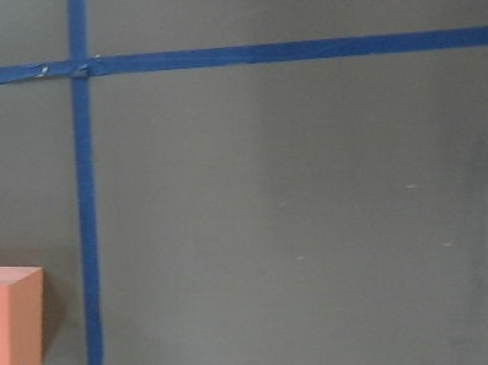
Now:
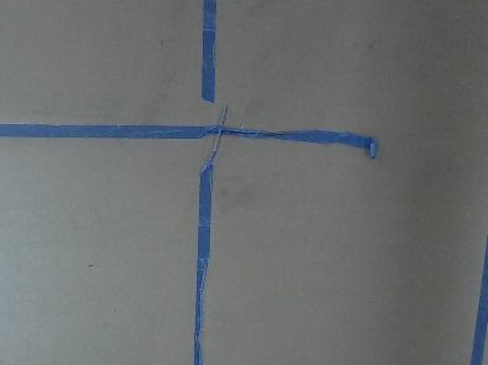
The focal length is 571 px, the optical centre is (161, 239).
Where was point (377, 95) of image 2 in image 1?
out of view
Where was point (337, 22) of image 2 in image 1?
out of view
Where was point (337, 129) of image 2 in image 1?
out of view
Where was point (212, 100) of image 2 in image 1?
out of view
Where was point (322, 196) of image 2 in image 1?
out of view
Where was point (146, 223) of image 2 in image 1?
out of view
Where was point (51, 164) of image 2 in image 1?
out of view
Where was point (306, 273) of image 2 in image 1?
out of view
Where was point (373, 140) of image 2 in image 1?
out of view
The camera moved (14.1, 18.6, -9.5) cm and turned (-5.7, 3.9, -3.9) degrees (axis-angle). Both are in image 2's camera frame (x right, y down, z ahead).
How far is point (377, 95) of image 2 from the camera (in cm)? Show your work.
Match in image 1: out of view, so can't triangulate
Depth ≈ 44.5 cm
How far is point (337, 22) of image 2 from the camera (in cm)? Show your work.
Match in image 1: out of view, so can't triangulate
Depth ≈ 43.4 cm
